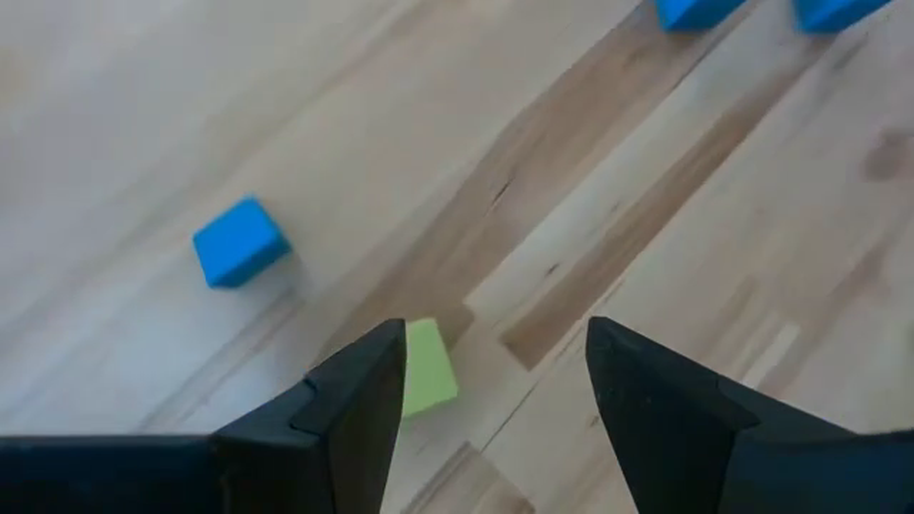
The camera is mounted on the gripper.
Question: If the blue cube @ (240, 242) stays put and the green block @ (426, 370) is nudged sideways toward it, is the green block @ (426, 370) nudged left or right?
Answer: left

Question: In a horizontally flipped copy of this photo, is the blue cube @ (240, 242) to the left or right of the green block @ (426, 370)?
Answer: right

